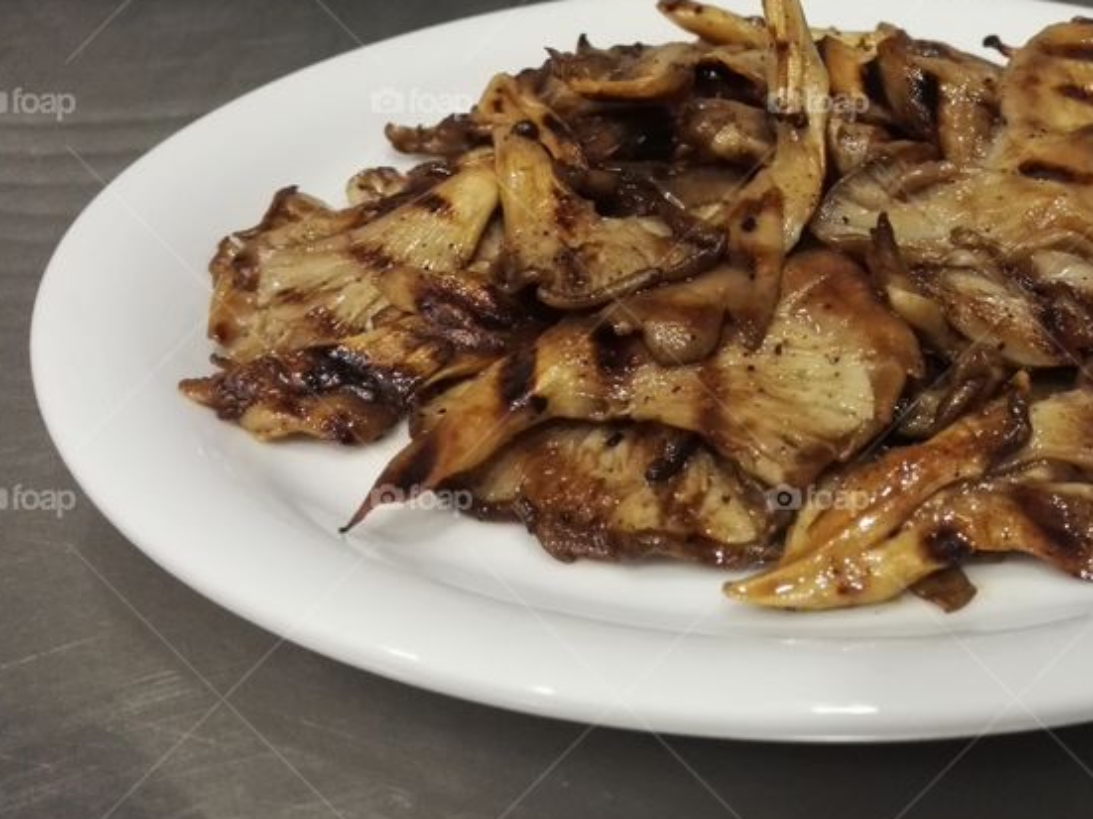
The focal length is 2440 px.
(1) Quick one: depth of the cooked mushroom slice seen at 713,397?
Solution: Its depth is about 46.3 centimetres.
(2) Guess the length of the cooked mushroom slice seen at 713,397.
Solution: My estimate is 10.2 centimetres.
